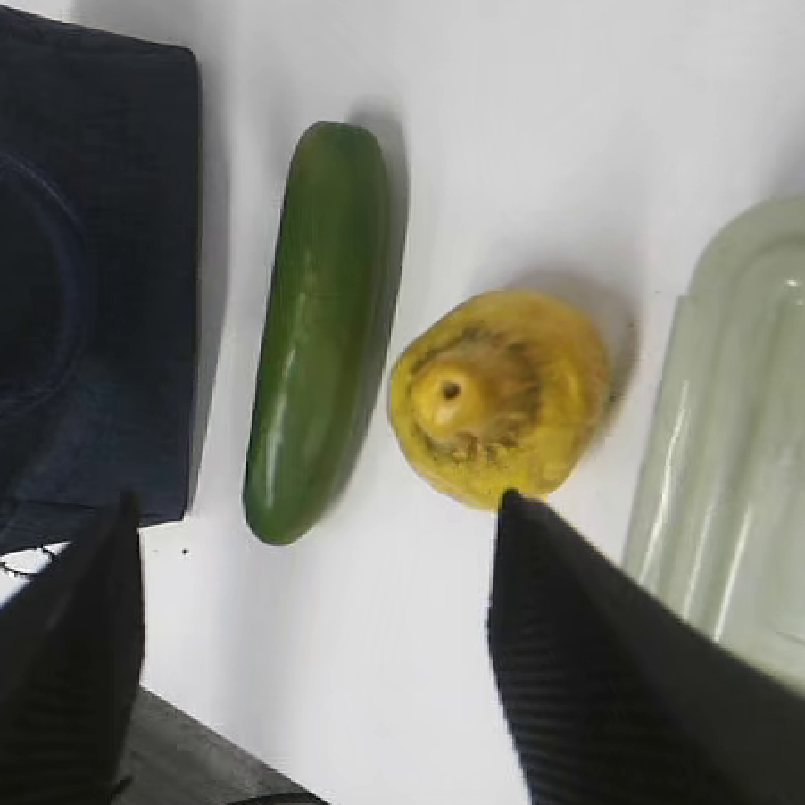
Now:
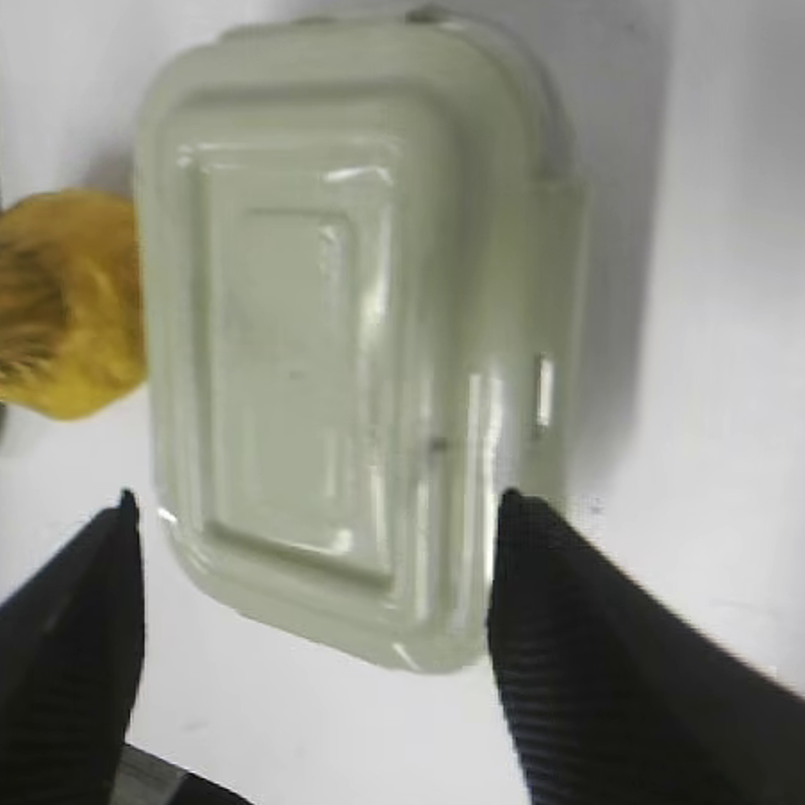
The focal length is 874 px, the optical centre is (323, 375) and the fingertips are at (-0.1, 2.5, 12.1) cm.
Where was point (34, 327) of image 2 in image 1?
[518, 415]
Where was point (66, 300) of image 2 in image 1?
[541, 396]
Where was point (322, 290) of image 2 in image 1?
out of view
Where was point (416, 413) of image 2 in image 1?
out of view
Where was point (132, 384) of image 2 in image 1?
[555, 486]
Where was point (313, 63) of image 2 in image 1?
out of view
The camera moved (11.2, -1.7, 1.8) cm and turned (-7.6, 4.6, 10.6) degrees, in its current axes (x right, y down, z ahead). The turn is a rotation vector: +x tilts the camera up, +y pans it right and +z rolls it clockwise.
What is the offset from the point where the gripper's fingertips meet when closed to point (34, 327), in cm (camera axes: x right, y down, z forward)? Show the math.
Match in image 1: (518, 415)
Lens distortion: small
Without the rotation = (518, 415) rotated by (7.6, -4.6, -10.6) degrees = (440, 270)
Disparity in x = 440 - 34 = 406 px
Pixels from centre = 440 - 323 = 117 px
Depth = (focal length * move right - pixels from centre * move ahead) / disparity = (874 * 11.2 - 117 * 1.8) / 406 = (9788.8 - 210.6) / 406 = 9578.2 / 406 = 23.6 cm
Right of the camera = (x - centre x) * depth / focal length = (34 - 323) * 23.6 / 874 = -7.8 cm
Down from the camera = (y - centre y) * depth / focal length = (327 - 375) * 23.6 / 874 = -1.3 cm
Offset = (right, down, depth) - fingertips = (-7.8, -1.3, 23.6) - (-0.1, 2.5, 12.1) = (-7.7, -3.8, 11.5) cm
Would the fingertips close on that exact spot? no
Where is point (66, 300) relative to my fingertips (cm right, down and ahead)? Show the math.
Match in image 1: (541, 396)
Lens distortion: small
Without the rotation = (541, 396) rotated by (7.6, -4.6, -10.6) degrees = (459, 247)
Disparity in x = 459 - 66 = 393 px
Pixels from centre = 459 - 323 = 136 px
Depth = (focal length * move right - pixels from centre * move ahead) / disparity = (874 * 11.2 - 136 * 1.8) / 393 = (9788.8 - 244.8) / 393 = 9544 / 393 = 24.3 cm
Right of the camera = (x - centre x) * depth / focal length = (66 - 323) * 24.3 / 874 = -7.1 cm
Down from the camera = (y - centre y) * depth / focal length = (300 - 375) * 24.3 / 874 = -2.1 cm
Offset = (right, down, depth) - fingertips = (-7.1, -2.1, 24.3) - (-0.1, 2.5, 12.1) = (-7.0, -4.6, 12.2) cm
Would the fingertips close on that exact spot? no
